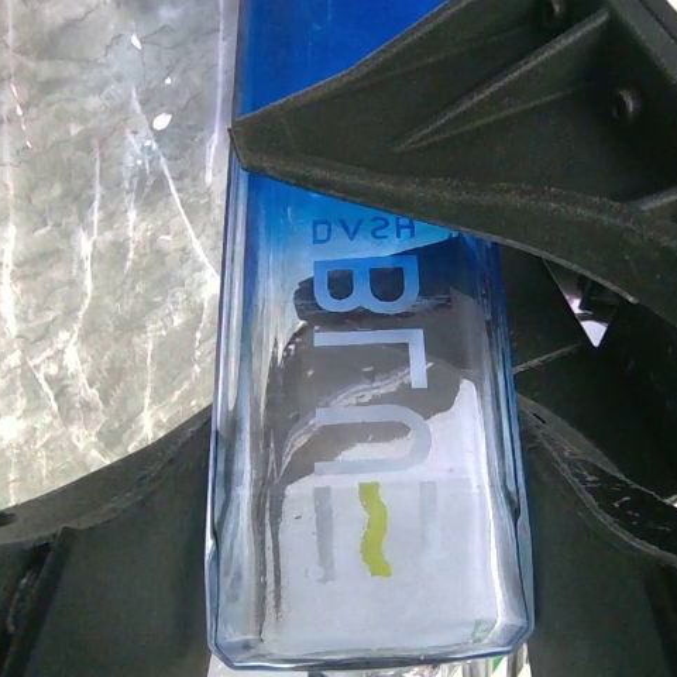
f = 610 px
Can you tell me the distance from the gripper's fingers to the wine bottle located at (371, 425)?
35 millimeters
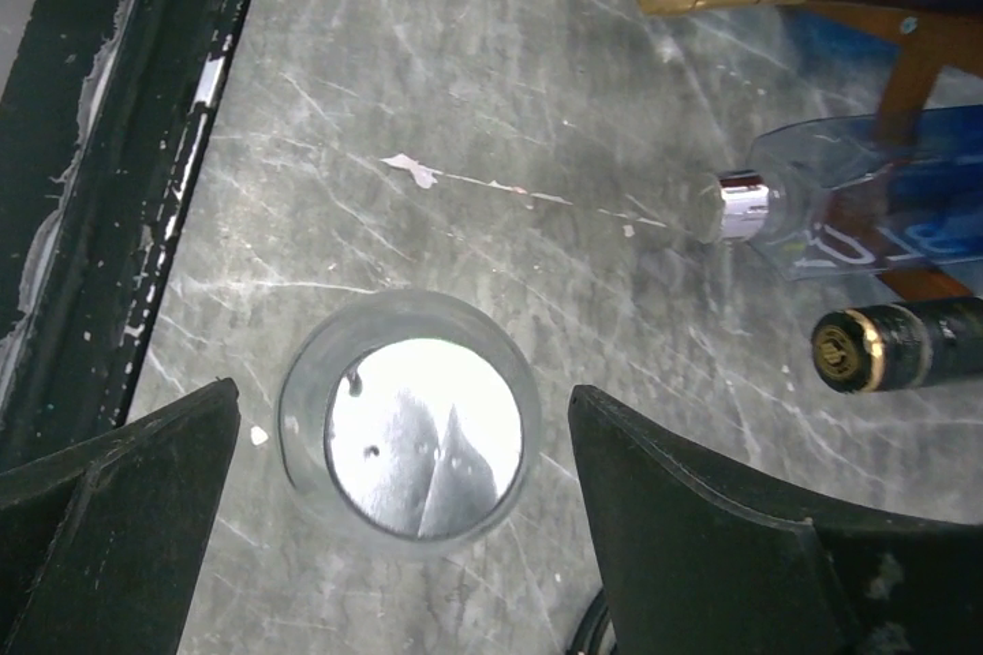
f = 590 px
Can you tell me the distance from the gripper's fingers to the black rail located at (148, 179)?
269 millimeters
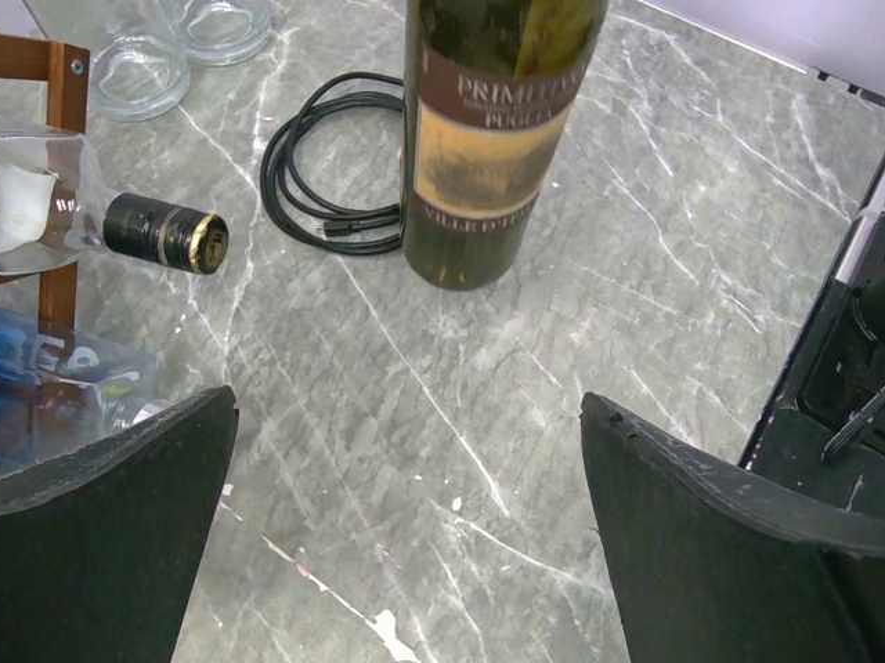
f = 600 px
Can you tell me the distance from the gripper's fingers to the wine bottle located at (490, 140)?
138 millimeters
